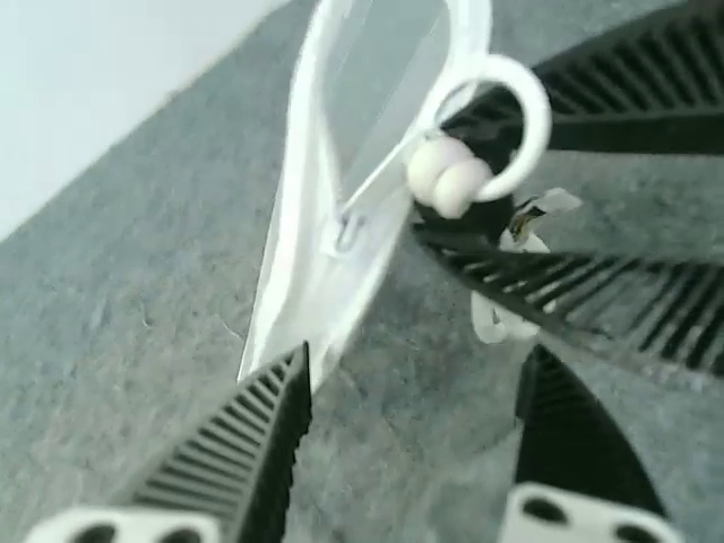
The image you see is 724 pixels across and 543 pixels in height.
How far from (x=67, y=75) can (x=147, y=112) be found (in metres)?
0.066

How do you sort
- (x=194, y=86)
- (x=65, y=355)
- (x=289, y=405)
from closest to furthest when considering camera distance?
1. (x=289, y=405)
2. (x=65, y=355)
3. (x=194, y=86)

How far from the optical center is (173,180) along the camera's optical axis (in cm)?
36.5

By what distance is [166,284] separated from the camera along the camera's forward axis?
326 mm

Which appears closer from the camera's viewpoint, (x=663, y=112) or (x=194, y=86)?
(x=663, y=112)

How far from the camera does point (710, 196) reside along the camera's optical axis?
0.883ft

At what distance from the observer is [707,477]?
0.710ft

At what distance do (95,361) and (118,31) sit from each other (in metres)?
0.255

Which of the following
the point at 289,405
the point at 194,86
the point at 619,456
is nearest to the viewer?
the point at 619,456

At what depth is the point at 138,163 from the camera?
382 mm

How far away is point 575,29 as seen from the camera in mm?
339

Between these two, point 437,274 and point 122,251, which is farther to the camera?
point 122,251

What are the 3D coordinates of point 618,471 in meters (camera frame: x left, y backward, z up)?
(-0.040, -0.080, -0.031)

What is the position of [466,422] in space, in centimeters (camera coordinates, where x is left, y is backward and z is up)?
(-5.2, -25.0, -7.4)

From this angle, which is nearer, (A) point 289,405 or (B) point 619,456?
(B) point 619,456

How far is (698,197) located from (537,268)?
23.0 cm

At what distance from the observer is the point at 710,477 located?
216 millimetres

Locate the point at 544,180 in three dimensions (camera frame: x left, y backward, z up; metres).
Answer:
(-0.107, -0.297, 0.053)

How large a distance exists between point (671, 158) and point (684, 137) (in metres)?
0.225

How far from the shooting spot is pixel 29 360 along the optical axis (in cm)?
32.6

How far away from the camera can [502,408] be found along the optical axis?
24.8cm

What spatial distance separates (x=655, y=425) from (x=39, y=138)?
45.4 cm

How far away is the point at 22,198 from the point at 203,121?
0.168 meters
